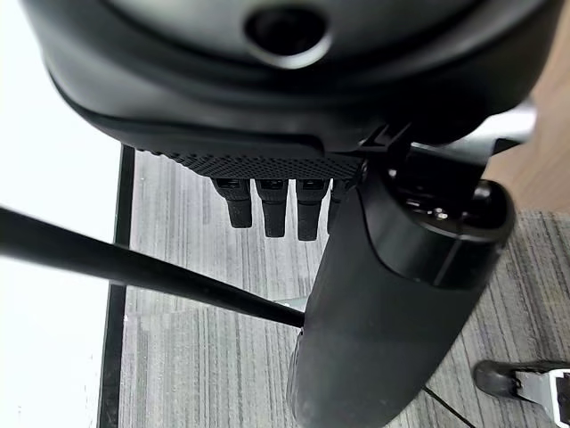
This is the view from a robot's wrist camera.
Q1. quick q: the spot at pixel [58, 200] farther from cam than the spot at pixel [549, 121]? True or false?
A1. True

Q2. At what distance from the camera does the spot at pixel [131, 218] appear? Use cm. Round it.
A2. About 73 cm from the camera.

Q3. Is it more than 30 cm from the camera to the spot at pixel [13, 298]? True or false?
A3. True

